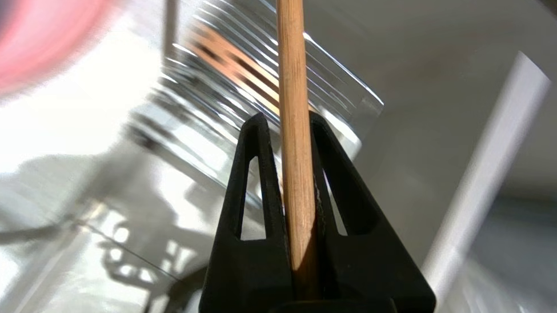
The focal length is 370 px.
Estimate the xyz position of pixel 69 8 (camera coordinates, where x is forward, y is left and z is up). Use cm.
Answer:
(20.4, 12.3, 8.7)

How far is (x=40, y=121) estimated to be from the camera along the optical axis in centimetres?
20.0

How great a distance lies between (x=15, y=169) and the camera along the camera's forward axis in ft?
0.639

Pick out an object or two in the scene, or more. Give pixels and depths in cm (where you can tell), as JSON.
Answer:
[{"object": "single wooden chopstick", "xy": [292, 107]}, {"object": "pink plate", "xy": [64, 21], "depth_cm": 20.3}]

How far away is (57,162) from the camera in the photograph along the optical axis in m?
0.201

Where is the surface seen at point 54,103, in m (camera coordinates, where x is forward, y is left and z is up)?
(0.202, 0.130, 0.031)

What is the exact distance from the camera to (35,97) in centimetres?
19.9

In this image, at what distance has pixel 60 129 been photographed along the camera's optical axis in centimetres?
20.2

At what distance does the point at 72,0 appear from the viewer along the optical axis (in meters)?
0.204

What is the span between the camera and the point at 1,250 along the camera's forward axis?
195 mm

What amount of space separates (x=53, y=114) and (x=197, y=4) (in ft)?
0.361

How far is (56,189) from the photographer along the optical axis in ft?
0.661
